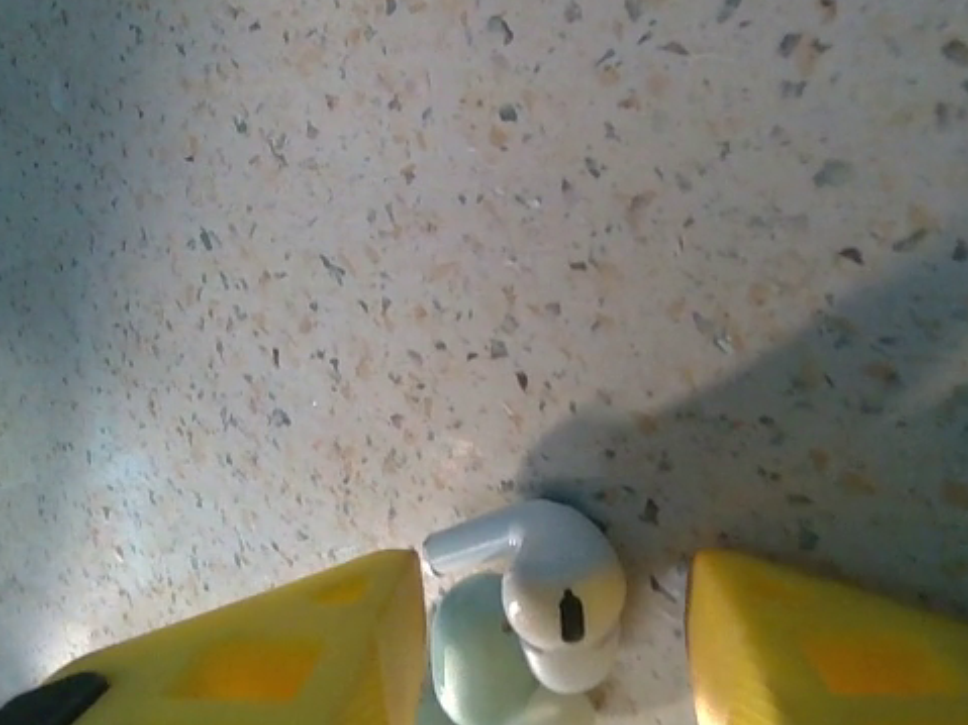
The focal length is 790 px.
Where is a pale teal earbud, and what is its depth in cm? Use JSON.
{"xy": [475, 663], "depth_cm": 10.2}
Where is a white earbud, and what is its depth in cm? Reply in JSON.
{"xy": [558, 582], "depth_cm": 9.4}
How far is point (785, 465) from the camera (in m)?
0.085
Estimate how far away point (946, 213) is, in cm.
7.1
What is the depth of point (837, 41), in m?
0.075
